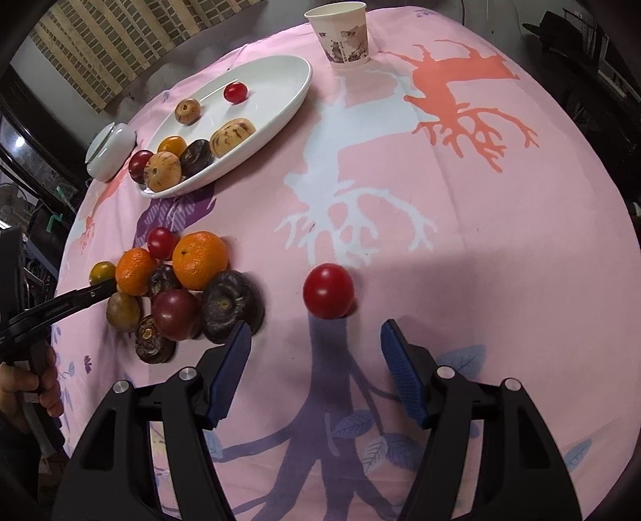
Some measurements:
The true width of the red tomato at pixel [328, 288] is 2.8 cm.
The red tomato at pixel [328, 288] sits 12.9 cm from the camera.
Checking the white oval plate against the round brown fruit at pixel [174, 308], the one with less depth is the round brown fruit.
